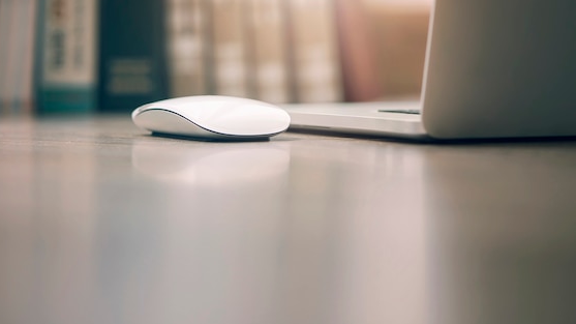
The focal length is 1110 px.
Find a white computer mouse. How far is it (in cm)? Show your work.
Pixel: (212, 118)
Edge pixels: (131, 116), (289, 120)
Size in the image = √((289 - 131)² + (120 - 116)²) = 158 px
Actual size ≈ 9.2 cm
Depth = focal length × actual size / size in the image = 1110 × 9.2 / 158 = 64.6 cm
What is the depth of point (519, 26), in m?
0.63
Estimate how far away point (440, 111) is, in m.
0.62
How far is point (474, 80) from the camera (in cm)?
61.7
